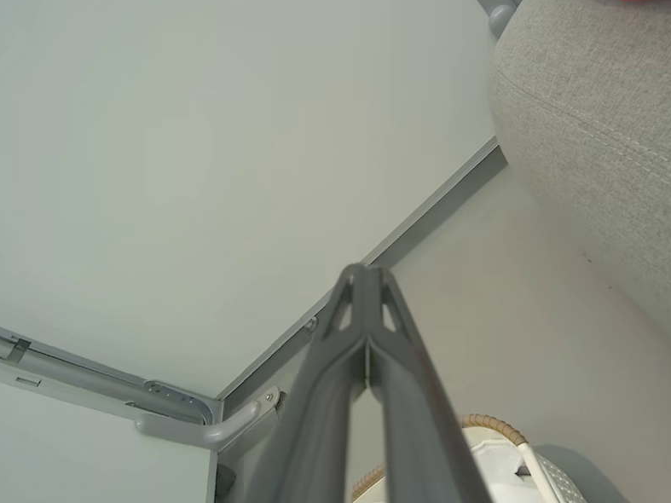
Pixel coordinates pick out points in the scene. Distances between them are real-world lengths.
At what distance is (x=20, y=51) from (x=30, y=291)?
0.444 meters

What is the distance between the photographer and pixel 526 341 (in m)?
0.587

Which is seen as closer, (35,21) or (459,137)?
(35,21)

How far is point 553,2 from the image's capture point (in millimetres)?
310

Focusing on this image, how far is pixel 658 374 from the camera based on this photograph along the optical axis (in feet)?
1.447

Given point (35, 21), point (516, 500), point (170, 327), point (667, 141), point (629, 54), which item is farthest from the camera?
point (170, 327)

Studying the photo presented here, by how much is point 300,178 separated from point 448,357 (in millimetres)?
398

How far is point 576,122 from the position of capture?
0.263m

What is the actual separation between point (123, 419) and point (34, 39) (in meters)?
0.688

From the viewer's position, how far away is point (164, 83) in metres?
0.628

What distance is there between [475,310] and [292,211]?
1.207 ft

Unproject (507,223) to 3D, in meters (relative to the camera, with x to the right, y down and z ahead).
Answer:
(0.304, -0.049, 0.727)

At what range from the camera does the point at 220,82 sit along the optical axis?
0.637 meters

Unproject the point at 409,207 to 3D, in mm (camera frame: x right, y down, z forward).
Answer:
(142, -84, 798)

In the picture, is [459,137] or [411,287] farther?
[411,287]

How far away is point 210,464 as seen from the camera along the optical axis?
0.915m

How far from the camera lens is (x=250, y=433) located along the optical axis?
96.7 centimetres

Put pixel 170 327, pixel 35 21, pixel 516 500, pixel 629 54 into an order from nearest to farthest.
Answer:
pixel 629 54 → pixel 516 500 → pixel 35 21 → pixel 170 327

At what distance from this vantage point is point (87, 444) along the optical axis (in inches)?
30.15

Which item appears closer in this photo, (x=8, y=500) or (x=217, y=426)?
(x=8, y=500)

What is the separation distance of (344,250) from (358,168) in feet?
0.576

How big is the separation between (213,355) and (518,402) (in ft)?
2.241

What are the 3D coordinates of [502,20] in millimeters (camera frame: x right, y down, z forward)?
(246, -341, 618)
